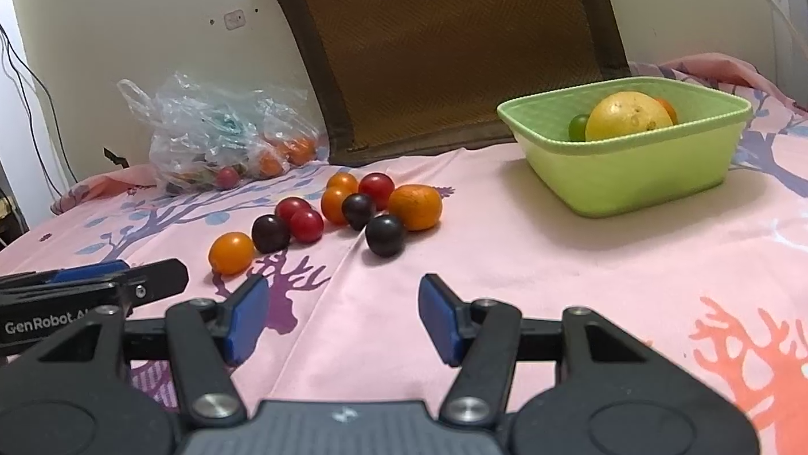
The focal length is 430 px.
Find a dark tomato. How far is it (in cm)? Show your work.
Pixel: (270, 232)
Endpoints: (251, 238), (289, 228)
Apparent size = √((289 - 251)² + (238 - 228)²) = 39 px
Actual size ≈ 3.0 cm
Depth = focal length × actual size / apparent size = 430 × 3.0 / 39 = 33.1 cm
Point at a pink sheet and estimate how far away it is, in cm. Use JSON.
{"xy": [343, 341], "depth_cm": 19.8}
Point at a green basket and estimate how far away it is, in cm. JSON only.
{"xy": [630, 172], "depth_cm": 20.7}
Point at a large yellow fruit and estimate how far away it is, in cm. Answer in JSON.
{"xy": [627, 113], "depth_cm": 22.7}
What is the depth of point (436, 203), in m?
0.282
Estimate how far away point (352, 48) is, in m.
0.520
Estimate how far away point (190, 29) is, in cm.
60.1
